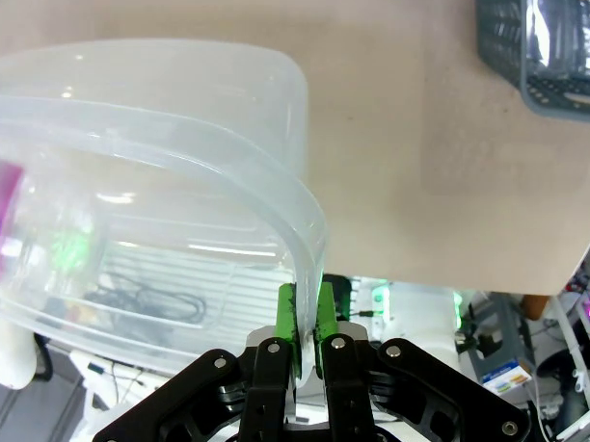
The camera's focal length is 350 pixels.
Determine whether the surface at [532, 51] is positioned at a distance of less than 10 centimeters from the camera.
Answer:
No
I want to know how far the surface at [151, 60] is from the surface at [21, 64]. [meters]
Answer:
It's about 0.222 meters.
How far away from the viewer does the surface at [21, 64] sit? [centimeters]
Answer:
It's about 33.3 centimeters away.
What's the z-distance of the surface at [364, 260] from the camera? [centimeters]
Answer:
Maybe 45.8 centimeters.
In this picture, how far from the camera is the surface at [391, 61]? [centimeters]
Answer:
The surface at [391, 61] sits about 31.2 centimeters away.
